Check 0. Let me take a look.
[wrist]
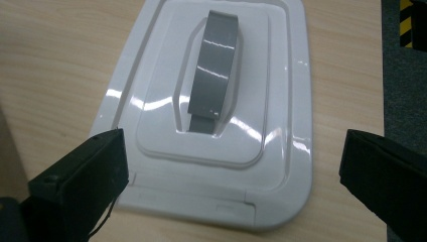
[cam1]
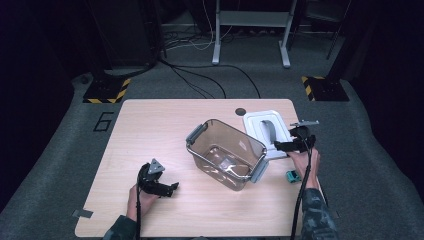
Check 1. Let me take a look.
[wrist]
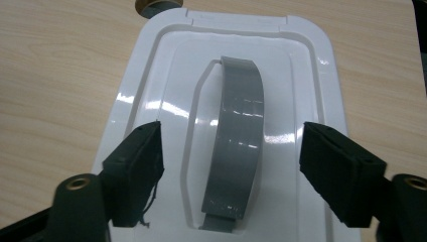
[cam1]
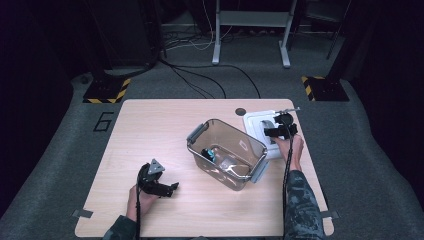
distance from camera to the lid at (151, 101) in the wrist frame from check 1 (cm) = 17.0
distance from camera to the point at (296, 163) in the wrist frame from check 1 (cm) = 14.7
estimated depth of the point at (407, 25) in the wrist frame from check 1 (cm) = 20.7
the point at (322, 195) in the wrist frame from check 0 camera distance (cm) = 15.5
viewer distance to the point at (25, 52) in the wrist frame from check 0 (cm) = 22.2
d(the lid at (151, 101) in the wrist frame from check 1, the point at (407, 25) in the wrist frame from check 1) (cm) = 24.7
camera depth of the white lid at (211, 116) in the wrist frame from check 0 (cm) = 15.7
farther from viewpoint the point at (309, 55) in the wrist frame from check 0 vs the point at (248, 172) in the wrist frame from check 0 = point at (309, 55) in the wrist frame from check 0
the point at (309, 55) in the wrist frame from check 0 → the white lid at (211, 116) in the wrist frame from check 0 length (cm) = 11.1
